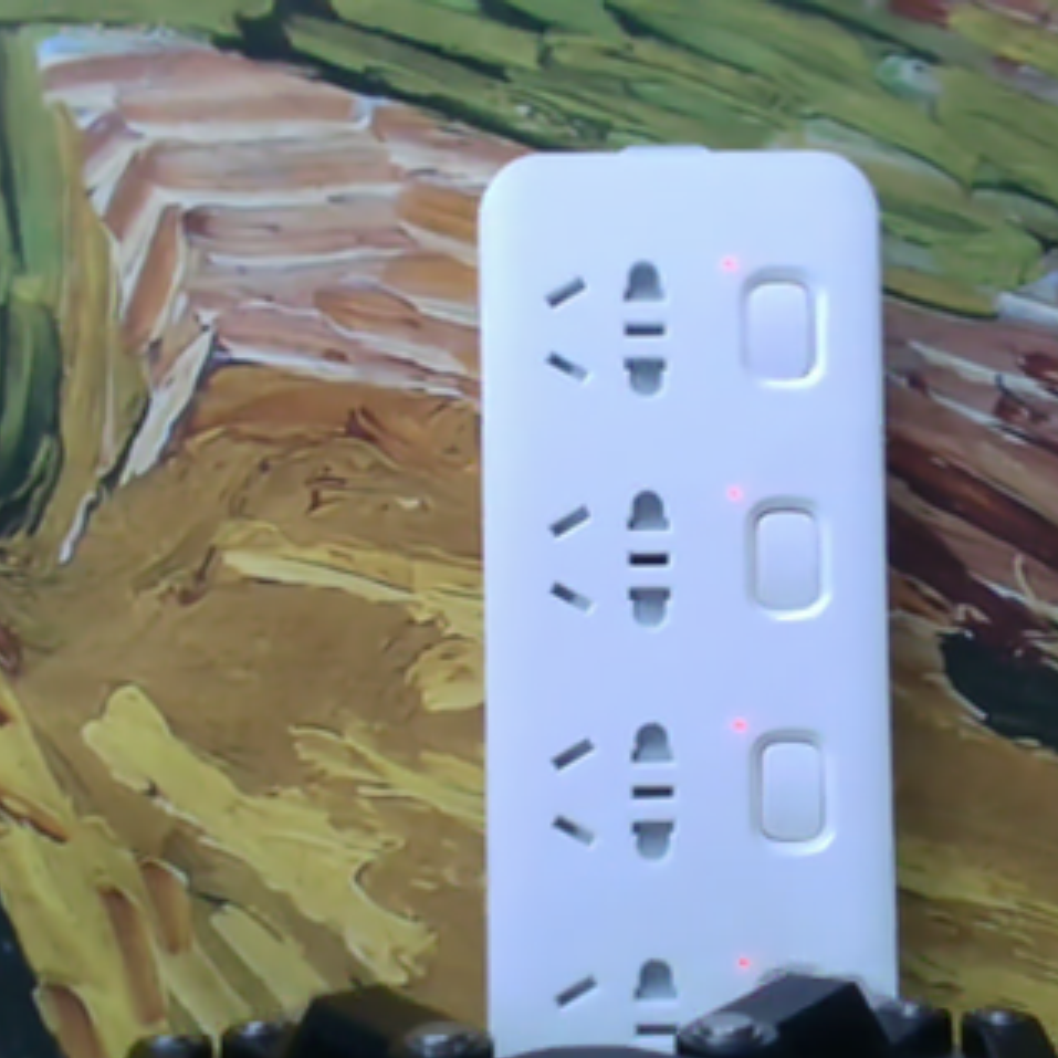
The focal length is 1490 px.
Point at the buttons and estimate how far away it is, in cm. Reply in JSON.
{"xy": [784, 568], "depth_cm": 27.1}
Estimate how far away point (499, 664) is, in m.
0.27
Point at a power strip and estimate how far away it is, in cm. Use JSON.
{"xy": [681, 598], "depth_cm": 27.0}
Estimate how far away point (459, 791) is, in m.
0.30
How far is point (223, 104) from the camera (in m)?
0.30
